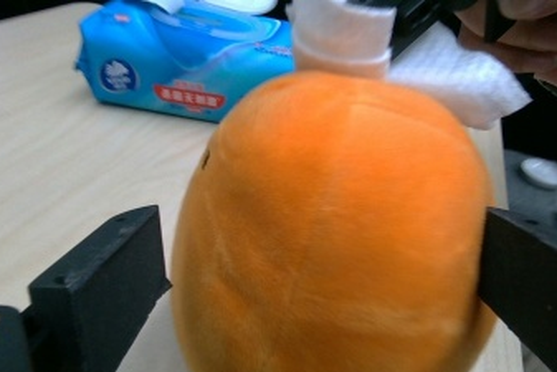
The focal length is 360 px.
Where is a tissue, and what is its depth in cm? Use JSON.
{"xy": [342, 30], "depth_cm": 10.1}
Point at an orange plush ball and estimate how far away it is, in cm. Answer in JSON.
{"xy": [328, 306], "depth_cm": 6.7}
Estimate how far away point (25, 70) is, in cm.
35.9
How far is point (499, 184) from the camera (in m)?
0.30
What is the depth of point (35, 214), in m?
0.22
